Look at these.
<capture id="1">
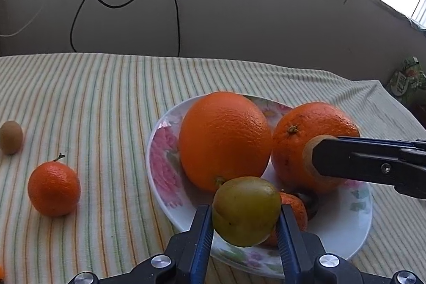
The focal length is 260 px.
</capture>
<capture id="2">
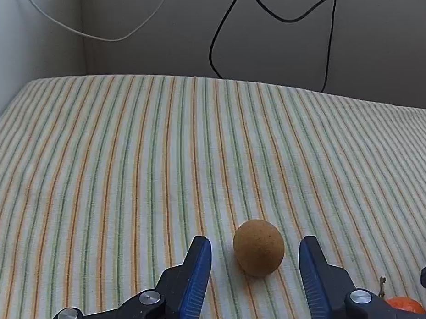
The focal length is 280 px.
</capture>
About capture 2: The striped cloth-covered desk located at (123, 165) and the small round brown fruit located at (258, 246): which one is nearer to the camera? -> the small round brown fruit
